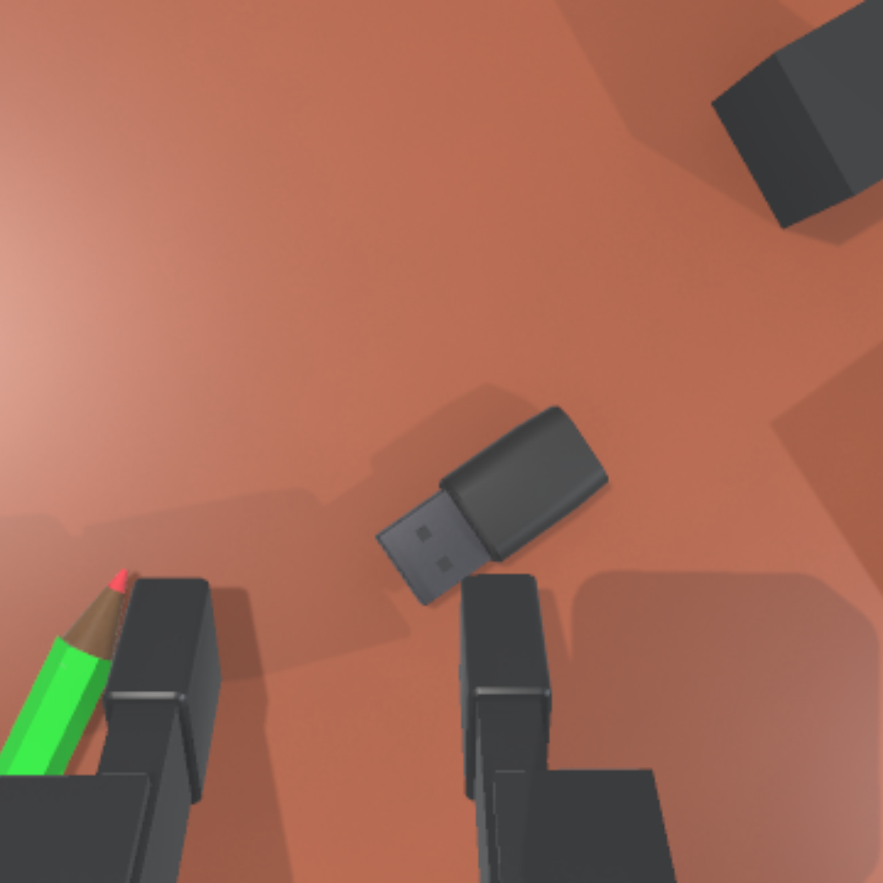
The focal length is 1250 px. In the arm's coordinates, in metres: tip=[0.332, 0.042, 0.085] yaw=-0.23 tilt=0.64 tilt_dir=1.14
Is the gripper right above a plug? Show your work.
Plug: pixel (494, 504)
Spot straight below the gripper: (329, 619)
Gap right in the image: about 0.023 m
Gap up in the image: about 0.017 m
Image right, in the arm's axes = (cos(yaw), sin(yaw)) = (cos(-0.23), sin(-0.23)) = (0.974, -0.228)
Image up, in the arm's axes = (-sin(yaw), cos(yaw)) = (0.228, 0.974)
Move = gap right * image right + gap up * image up = 0.023 * (0.974, -0.228) + 0.017 * (0.228, 0.974) = (0.026, 0.011) m
New position = tip + move = (0.332, 0.042) + (0.026, 0.011) = (0.358, 0.053) m
Length of the move = sqrt(0.026^2 + 0.011^2) = 0.028 m
Lined up (within 0.02 m)? 0.028 >= 0.02, so no
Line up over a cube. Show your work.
Cube: pixel (844, 109)
Spot straight below the gripper: (329, 619)
Gap right in the image: about 0.070 m
Gap up in the image: about 0.071 m
Image right, in the arm's axes = (cos(yaw), sin(yaw)) = (cos(-0.23), sin(-0.23)) = (0.974, -0.228)
Image up, in the arm's axes = (-sin(yaw), cos(yaw)) = (0.228, 0.974)
Move = gap right * image right + gap up * image up = 0.070 * (0.974, -0.228) + 0.071 * (0.228, 0.974) = (0.084, 0.053) m
New position = tip + move = (0.332, 0.042) + (0.084, 0.053) = (0.416, 0.095) m
Length of the move = sqrt(0.084^2 + 0.053^2) = 0.099 m
Lined up before the move (within 0.02 m)? 0.099 >= 0.02, so no
